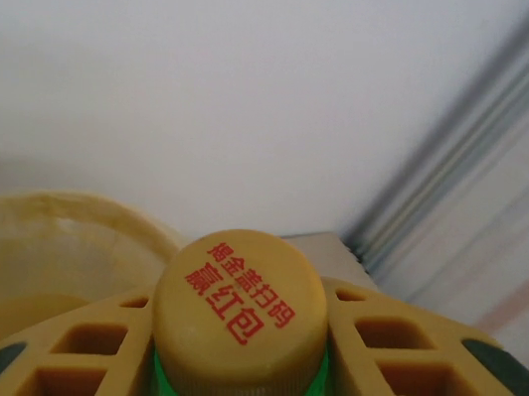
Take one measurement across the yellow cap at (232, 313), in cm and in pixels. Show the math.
Real size ≈ 3.0 cm
Edge pixels: (153, 313), (326, 313)
Size in the image = 326 - 153 = 173 px
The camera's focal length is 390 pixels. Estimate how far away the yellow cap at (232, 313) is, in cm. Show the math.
Distance = focal length * real size / size in the image = 390 * 3.0 / 173 = 6.8 cm
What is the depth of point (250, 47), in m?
0.48
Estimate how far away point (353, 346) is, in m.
0.06
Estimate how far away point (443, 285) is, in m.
0.79
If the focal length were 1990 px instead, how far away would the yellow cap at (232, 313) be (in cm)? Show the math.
Distance = focal length * real size / size in the image = 1990 * 3.0 / 173 = 34.5 cm
